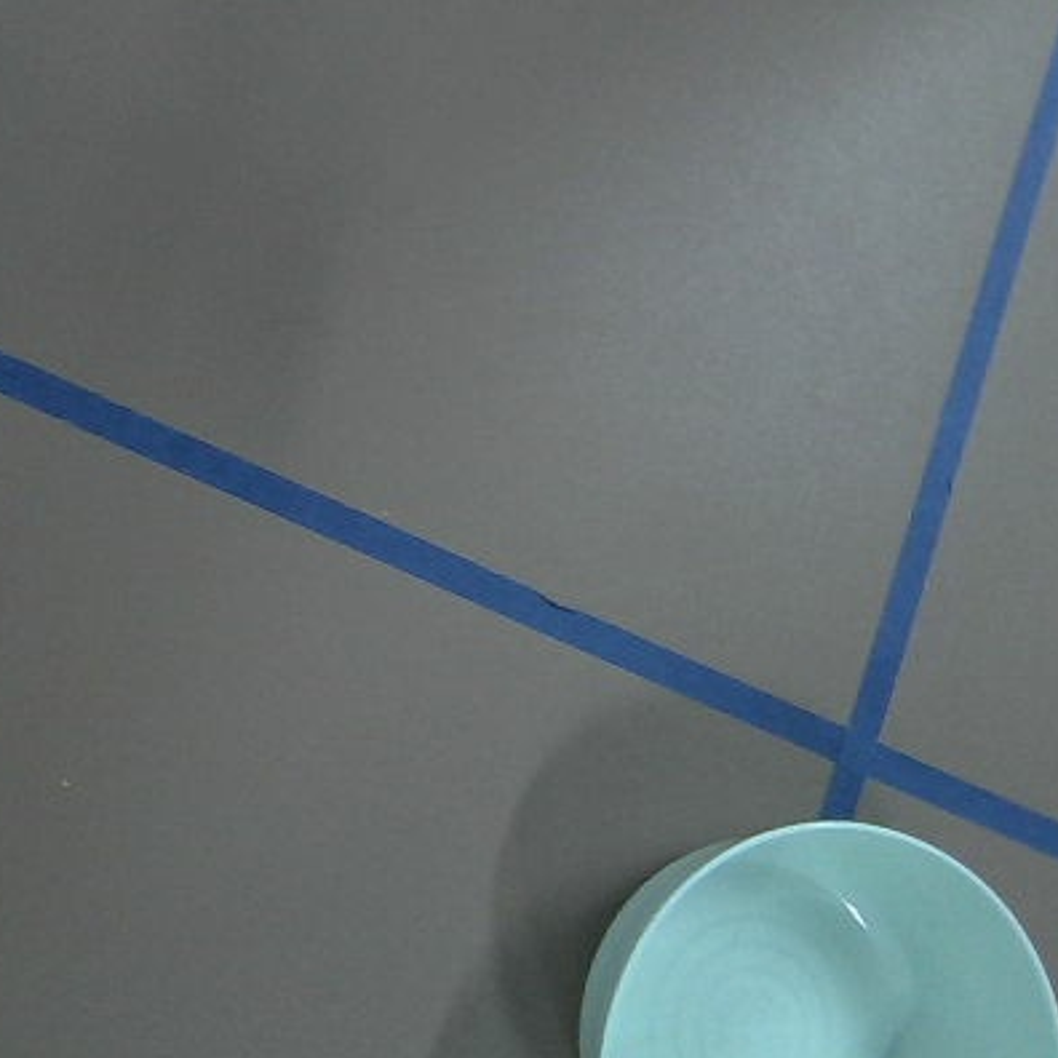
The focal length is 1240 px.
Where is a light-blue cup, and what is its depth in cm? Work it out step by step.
Location: (818, 971)
Edges: (591, 973), (1043, 973)
Size in pixels = 1043 - 591 = 452 px
Actual size ≈ 10.9 cm
Distance from the camera = focal length * actual size / size in pixels = 1240 * 10.9 / 452 = 29.9 cm
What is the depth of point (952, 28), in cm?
38.0
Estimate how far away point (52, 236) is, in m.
0.326
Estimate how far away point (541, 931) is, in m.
0.327
